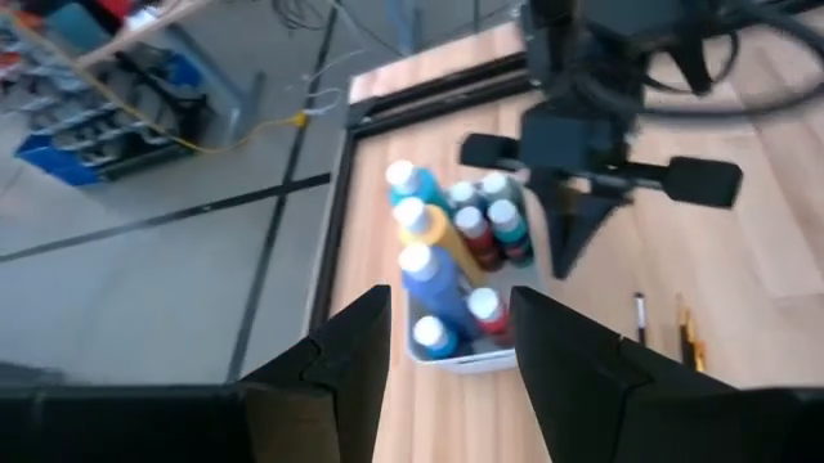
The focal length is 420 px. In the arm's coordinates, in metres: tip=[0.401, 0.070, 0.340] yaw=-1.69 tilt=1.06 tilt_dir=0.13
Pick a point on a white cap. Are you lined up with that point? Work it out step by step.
White cap: pixel (416, 259)
Where the gripper would land if lowered vertically: below the picture
Offset right in the picture ~ -0.088 m
Offset up in the picture ~ 0.146 m
Picture right, in the arm's axes = (cos(yaw), sin(yaw)) = (cos(-1.69), sin(-1.69)) = (-0.119, -0.993)
Picture up, in the arm's axes = (-sin(yaw), cos(yaw)) = (0.993, -0.119)
Move = offset right * picture right + offset up * picture up = -0.088 * (-0.119, -0.993) + 0.146 * (0.993, -0.119) = (0.155, 0.070) m
Goal = tip + move = (0.401, 0.070) + (0.155, 0.070) = (0.556, 0.140) m
Length of the move = sqrt(0.155**2 + 0.070**2) = 0.170 m
Lined up (within 0.02 m)? 0.170 >= 0.02, so no
